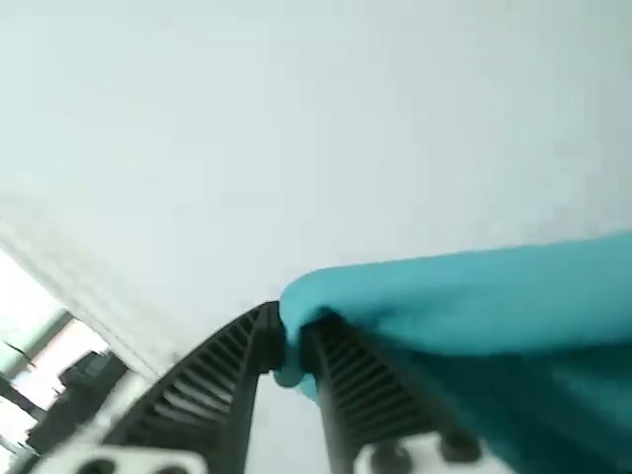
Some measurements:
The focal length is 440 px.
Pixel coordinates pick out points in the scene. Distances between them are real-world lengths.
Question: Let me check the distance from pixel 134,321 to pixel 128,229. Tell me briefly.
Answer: The estimated distance from pixel 128,229 to pixel 134,321 is 127 millimeters.

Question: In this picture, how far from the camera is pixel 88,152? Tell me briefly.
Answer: Pixel 88,152 sits 532 millimeters from the camera.

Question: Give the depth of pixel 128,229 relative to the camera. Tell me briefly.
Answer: The camera depth at pixel 128,229 is 549 millimeters.

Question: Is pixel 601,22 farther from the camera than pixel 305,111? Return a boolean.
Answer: false

